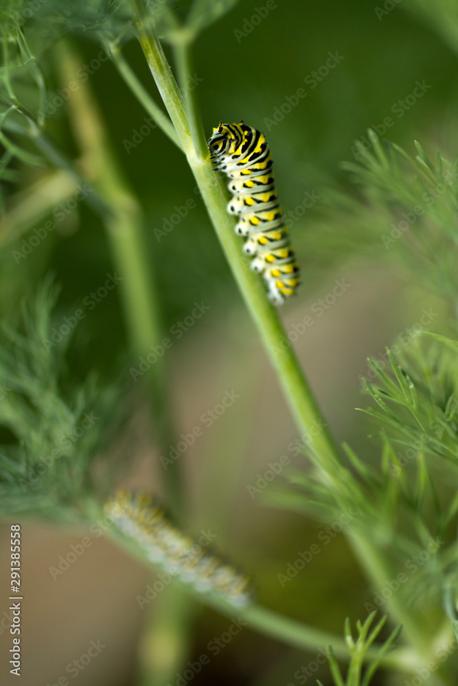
The green plant stem at pixel [125, 260] width? (Unit: centimetres) Leave out the unit. 0.9
The caterpillar body segment at pixel [256, 205] — real length? (Unit: centimetres) Leave out the unit. 3.6
Of the green plant stem at pixel [125, 260] and the caterpillar body segment at pixel [256, 205], which is a longer way from the camera? green plant stem
Jaw opening for the caterpillar body segment at pixel [256, 205]? (Unit: centimetres) Leave out the unit. 1.0
From the camera, how far is the thin stem at pixel [268, 319]? (Unit: centimetres) Leave out the unit. 16.4
